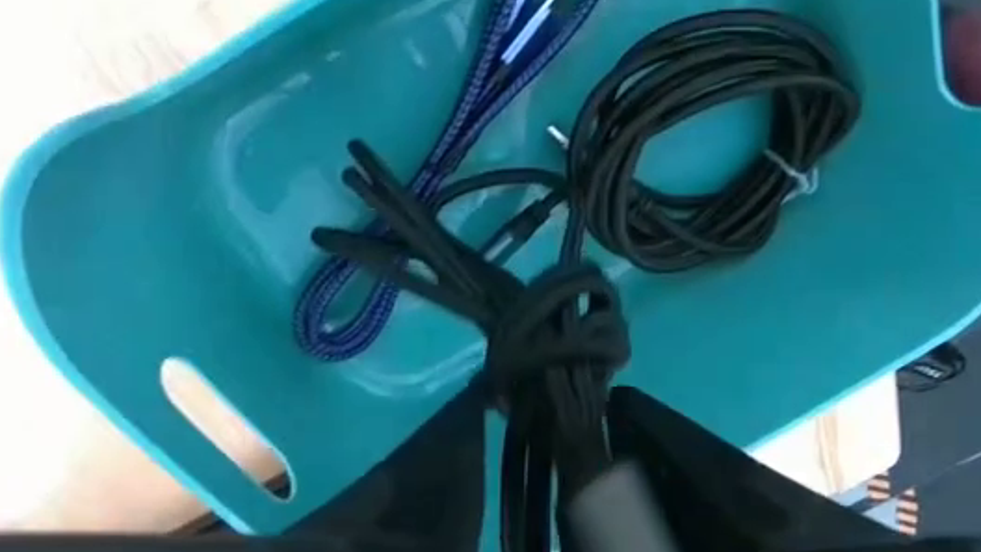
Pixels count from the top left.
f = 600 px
Across and up/down, how far is the teal bin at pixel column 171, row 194 from where the TCP is pointing? Roughly is fine.
Move the gripper 89 millimeters left and 30 millimeters up.
Along the line the hand is pointing, how far ahead of the fingertips does the teal bin lie? Roughly is fine.
54 millimeters ahead.
